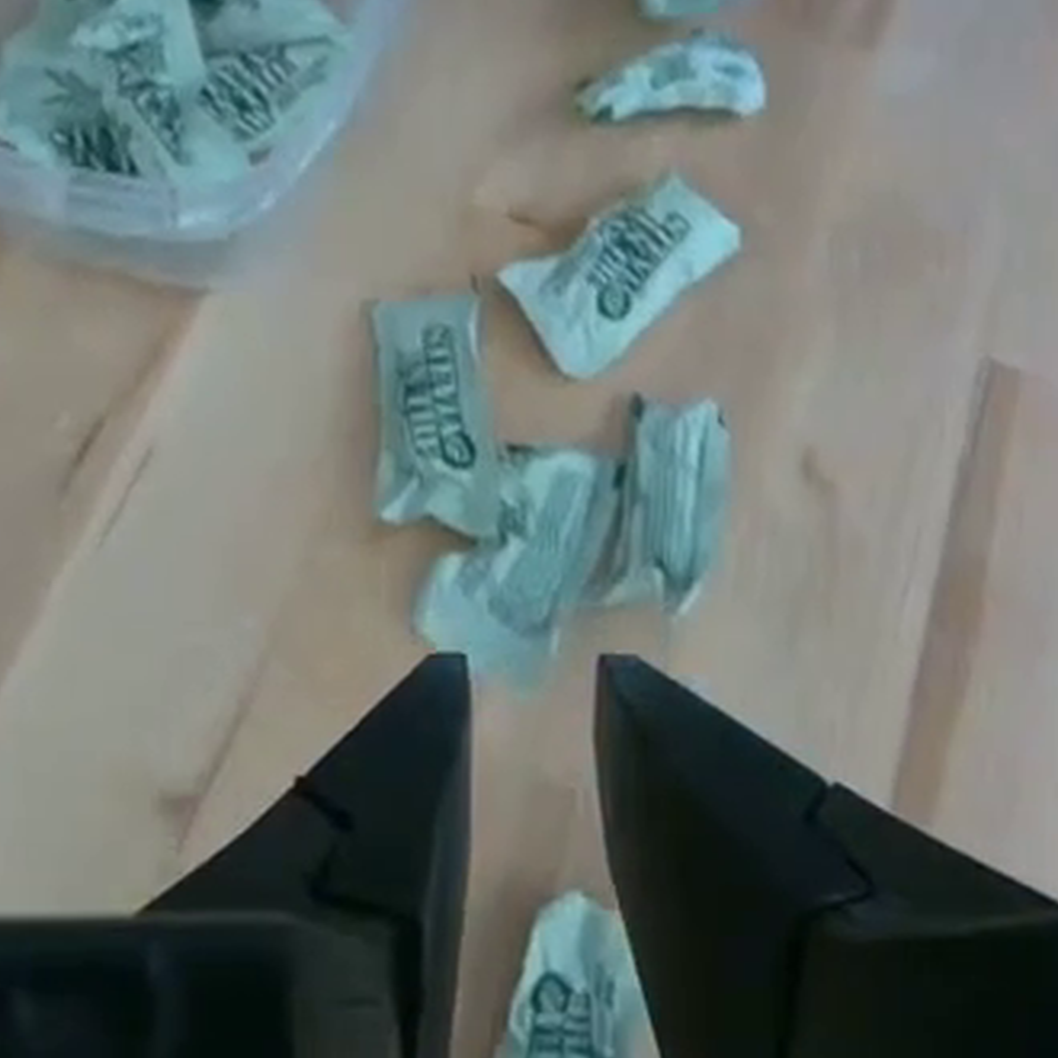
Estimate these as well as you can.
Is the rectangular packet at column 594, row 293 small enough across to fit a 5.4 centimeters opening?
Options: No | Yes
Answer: Yes
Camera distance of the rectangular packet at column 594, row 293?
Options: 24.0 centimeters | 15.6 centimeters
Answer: 24.0 centimeters
